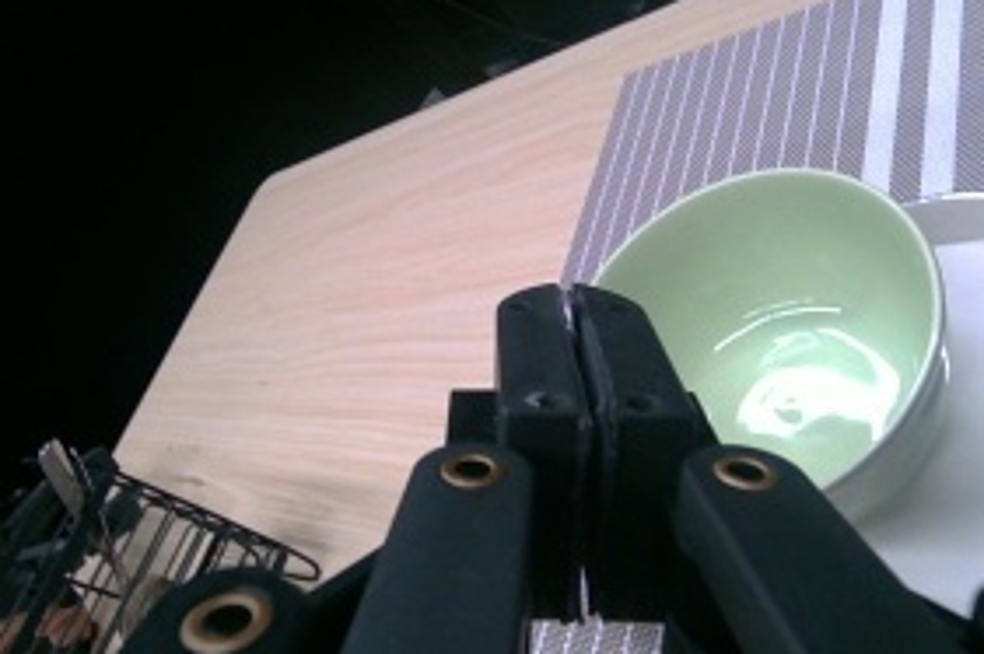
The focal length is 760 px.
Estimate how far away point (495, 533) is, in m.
0.063
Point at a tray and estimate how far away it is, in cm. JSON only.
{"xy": [975, 526], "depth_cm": 21.7}
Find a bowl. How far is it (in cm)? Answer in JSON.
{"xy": [779, 274], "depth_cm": 27.1}
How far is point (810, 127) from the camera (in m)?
0.345
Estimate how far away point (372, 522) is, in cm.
40.2
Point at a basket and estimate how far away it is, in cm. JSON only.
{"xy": [47, 578], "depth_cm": 42.6}
